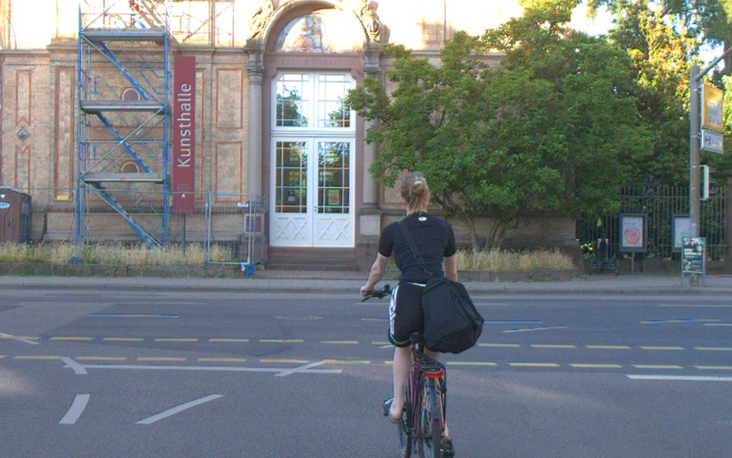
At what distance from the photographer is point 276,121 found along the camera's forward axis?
3639cm

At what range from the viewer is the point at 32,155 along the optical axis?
36.5 meters

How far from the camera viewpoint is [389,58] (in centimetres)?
3614

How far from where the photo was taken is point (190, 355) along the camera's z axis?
13480mm

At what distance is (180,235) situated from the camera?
3577 centimetres

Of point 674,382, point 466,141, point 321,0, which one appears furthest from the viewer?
point 321,0

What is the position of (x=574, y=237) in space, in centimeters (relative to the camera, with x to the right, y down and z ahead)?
(646, 24, 3625)

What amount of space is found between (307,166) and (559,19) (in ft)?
29.7

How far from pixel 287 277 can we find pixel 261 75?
7.23m

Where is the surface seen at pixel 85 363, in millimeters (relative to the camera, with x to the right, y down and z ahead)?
(-3072, 1408, 12712)

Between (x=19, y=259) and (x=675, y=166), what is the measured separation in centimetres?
2114

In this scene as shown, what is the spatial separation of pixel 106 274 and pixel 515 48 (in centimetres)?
1336

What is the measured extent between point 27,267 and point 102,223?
479cm

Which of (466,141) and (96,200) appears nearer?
(466,141)

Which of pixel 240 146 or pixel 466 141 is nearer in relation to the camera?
pixel 466 141

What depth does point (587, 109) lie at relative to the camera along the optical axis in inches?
1252

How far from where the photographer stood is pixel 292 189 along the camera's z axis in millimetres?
36427

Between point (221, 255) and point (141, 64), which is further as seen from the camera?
point (141, 64)

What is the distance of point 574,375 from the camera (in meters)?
12.1

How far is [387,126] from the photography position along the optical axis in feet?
109

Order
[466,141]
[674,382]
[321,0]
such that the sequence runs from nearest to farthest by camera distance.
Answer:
1. [674,382]
2. [466,141]
3. [321,0]

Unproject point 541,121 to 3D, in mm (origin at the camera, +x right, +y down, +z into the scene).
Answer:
(4685, -2719, 31180)

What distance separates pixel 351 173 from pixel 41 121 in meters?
9.92
